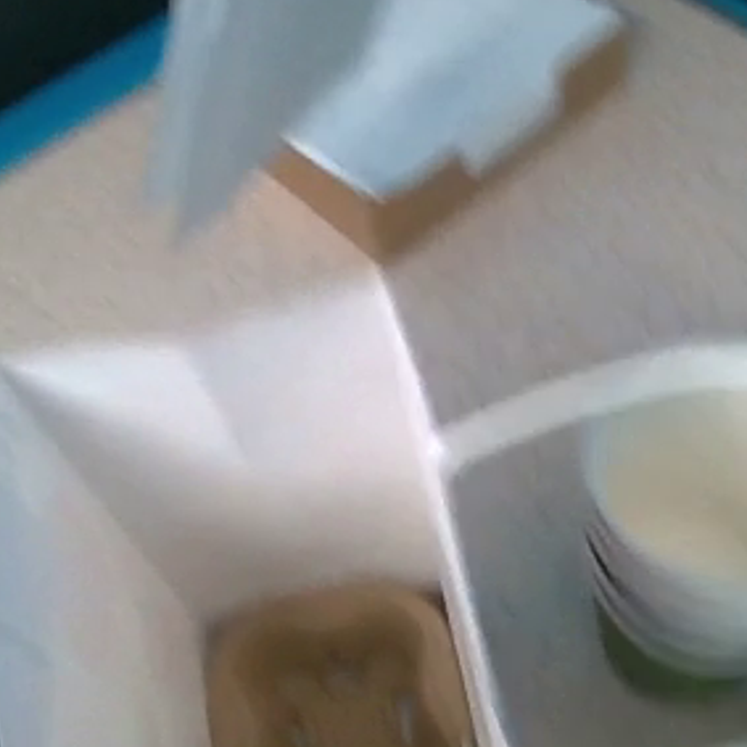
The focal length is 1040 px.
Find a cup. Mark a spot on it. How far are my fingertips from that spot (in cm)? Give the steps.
Where the fingertips would meet: at (373, 732), depth ≈ 9.3 cm
Cup: at (727, 500), depth ≈ 34.2 cm
Ahead = object depth − fingertip depth = 34.2 − 9.3 = 24.9 cm
Right of the fingertips ≈ 12.1 cm
Down from the fingertips ≈ 1.6 cm
Distance = √(ahead² + right² + down²) = √(24.9² + 12.1² + 1.6²) = 27.7 cm
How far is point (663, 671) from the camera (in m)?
0.388
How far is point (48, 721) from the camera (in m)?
0.271
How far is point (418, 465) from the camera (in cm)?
35.8
